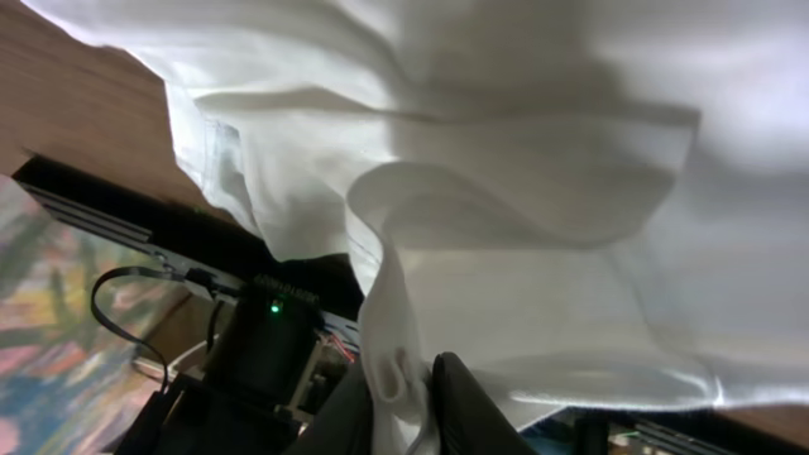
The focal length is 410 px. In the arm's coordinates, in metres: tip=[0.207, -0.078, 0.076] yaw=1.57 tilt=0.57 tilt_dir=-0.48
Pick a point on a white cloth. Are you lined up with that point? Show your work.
White cloth: at (540, 152)
Where the gripper would land: (477, 125)
Error right in the image ~ 0.024 m
Error up in the image ~ -0.006 m
Image right, in the arm's axes = (cos(yaw), sin(yaw)) = (cos(1.57), sin(1.57)) = (0.001, 1.000)
Image up, in the arm's axes = (-sin(yaw), cos(yaw)) = (-1.000, 0.001)
Move = error right * image right + error up * image up = 0.024 * (0.001, 1.000) + (-0.006) * (-1.000, 0.001) = (0.006, 0.024) m
Target = tip + move = (0.207, -0.078) + (0.006, 0.024) = (0.213, -0.054) m
Distance to move = sqrt(0.006**2 + 0.024**2) = 0.025 m
Lined up (within 0.02 m)? 0.025 >= 0.02, so no
